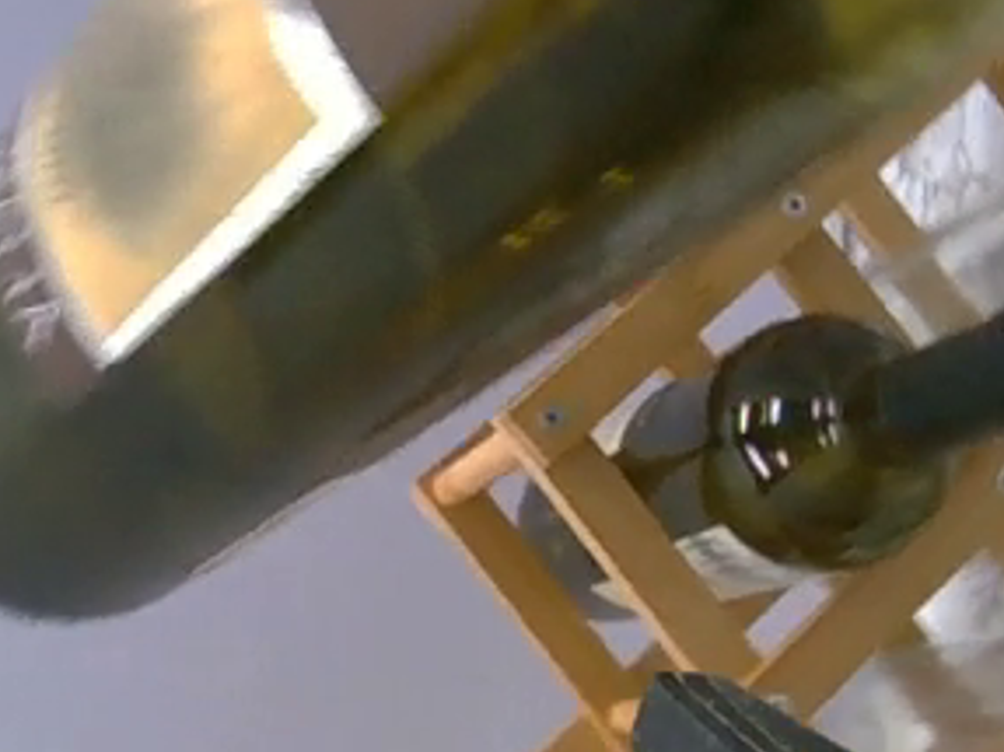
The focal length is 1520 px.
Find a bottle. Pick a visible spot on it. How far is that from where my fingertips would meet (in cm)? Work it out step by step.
Where the fingertips would meet: at (209, 714), depth ≈ 14.9 cm
Bottle: at (778, 452), depth ≈ 41.6 cm
Forward = object depth - fingertip depth = 41.6 - 14.9 = 26.7 cm
Right of the fingertips ≈ 14.3 cm
Down from the fingertips ≈ -3.8 cm
Distance = sqrt(forward^2 + right^2 + down^2) = sqrt(26.7^2 + 14.3^2 + (-3.8)^2) = 30.5 cm
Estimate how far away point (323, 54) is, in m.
0.155
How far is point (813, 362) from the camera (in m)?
0.414
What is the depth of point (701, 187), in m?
0.160
